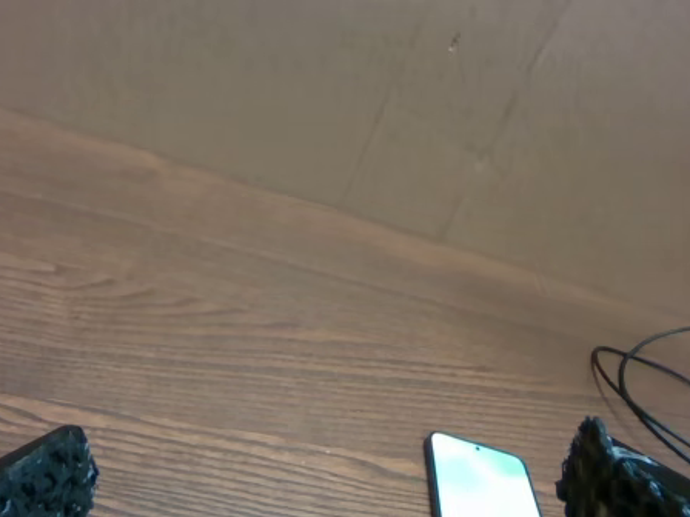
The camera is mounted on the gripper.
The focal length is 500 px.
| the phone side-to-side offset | Right 9.2 cm |
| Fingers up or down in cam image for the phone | Down |
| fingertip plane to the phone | 15.3 cm |
